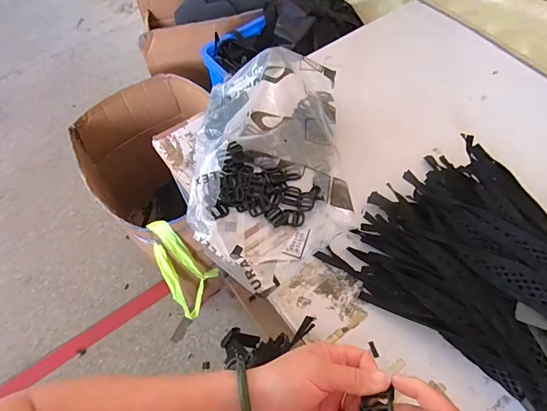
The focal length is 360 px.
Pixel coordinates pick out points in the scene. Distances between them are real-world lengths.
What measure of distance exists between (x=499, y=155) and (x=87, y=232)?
4.507ft

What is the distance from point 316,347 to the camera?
13.22 inches

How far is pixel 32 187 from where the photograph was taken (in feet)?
4.990

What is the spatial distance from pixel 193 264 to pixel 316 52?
60.1cm

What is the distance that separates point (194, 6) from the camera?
1363 mm

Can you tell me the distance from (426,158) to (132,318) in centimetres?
106.6

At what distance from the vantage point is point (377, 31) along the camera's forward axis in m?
0.762

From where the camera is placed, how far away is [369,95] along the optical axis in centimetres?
65.2

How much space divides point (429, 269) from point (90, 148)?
41.19 inches

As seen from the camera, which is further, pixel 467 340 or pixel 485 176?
pixel 485 176

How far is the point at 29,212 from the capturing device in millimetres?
1460

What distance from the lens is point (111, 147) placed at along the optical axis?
117.8cm

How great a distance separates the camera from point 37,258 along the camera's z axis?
1342 millimetres

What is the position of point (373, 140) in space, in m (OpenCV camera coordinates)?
(0.169, -0.110, 0.611)

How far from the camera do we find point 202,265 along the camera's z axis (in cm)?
103.9

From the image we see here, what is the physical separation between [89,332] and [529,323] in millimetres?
1243

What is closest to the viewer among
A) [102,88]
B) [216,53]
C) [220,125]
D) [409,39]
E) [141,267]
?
[220,125]

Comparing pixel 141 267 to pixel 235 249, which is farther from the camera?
pixel 141 267

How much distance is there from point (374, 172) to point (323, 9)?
0.683m

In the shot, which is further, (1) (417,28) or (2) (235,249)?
(1) (417,28)

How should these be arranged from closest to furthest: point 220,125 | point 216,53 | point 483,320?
1. point 483,320
2. point 220,125
3. point 216,53

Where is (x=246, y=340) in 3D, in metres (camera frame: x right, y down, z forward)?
(-0.038, 0.193, 0.518)

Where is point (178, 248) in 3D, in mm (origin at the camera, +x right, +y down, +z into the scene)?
(-233, 105, 886)
